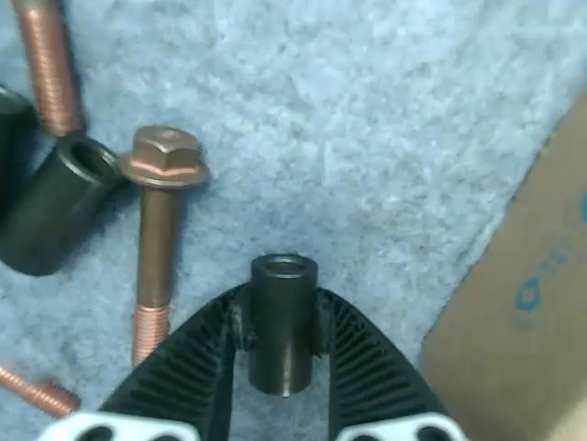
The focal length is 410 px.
[request] Camera distance of the spot at pixel (375, 91) (mm)? Roughly is fine.
[reply] About 100 mm.
[request] What's the as-the-crow-flies distance from the bolt at (160, 231) to the spot at pixel (414, 397) (mm)? Roughly is fine.
[reply] About 70 mm apart.
[request] How much more depth does the spot at pixel (405, 284) have than the spot at pixel (554, 369) (mm)? Roughly is fine.
[reply] 43 mm farther.
[request] Find the distance between the bolt at (160, 231) and the camera. Use mm. Roughly is fine.
[reply] Estimated at 105 mm.
[request] Is it more than 200 mm from the camera to the spot at pixel (260, 226)?
[reply] no
